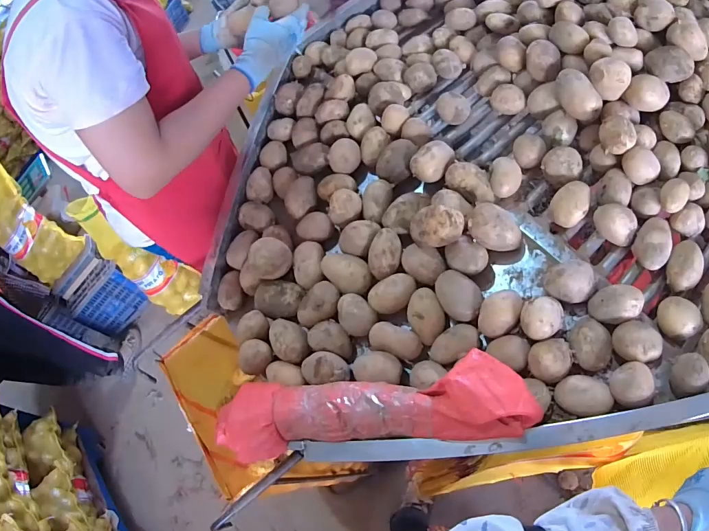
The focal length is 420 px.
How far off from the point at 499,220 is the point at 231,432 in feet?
1.399

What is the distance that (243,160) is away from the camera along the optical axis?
707 mm

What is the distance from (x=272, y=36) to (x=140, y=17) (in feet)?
0.687

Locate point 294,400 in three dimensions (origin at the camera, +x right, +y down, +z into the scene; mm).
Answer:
(-75, 157, 481)

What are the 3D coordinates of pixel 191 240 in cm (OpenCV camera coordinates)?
(-29.5, -4.5, 71.8)

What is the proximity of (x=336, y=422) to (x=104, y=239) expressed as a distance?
48.13 inches

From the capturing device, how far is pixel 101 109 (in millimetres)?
419

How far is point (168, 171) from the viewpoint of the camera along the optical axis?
1.709 feet

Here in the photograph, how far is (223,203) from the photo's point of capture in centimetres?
69.7

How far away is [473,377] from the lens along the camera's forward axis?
39.5 cm

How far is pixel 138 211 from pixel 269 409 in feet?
1.325

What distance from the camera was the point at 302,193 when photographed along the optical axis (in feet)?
2.093

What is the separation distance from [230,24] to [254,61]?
199 millimetres

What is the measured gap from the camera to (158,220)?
66.9cm

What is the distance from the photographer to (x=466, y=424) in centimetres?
38.9

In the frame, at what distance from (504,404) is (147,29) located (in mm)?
667

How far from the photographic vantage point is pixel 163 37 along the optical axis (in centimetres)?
52.4

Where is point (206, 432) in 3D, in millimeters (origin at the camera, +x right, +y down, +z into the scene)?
(-275, 287, 679)
